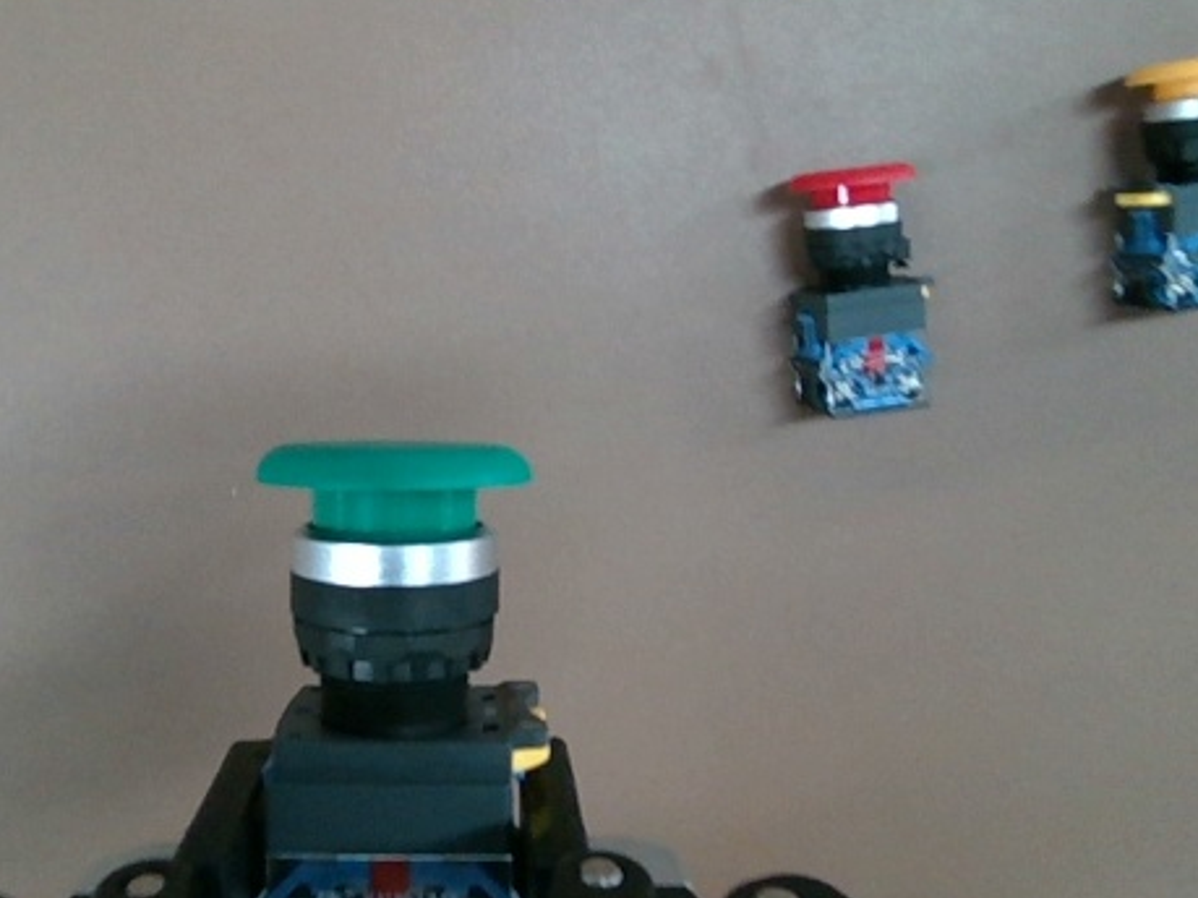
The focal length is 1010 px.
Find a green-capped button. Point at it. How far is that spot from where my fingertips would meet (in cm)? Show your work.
Where the fingertips would meet: pixel (396, 792), depth ≈ 16.4 cm
Green-capped button: pixel (379, 492), depth ≈ 13.0 cm
Ahead = object depth - fingertip depth = 13.0 - 16.4 = -3.4 cm
Right of the fingertips ≈ 0.0 cm
Down from the fingertips ≈ -5.1 cm
Total distance = sqrt(ahead^2 + right^2 + down^2) = sqrt((-3.4)^2 + 0.0^2 + (-5.1)^2) = 6.1 cm
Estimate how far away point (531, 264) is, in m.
0.336
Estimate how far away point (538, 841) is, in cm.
12.7
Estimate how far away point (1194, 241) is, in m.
0.311
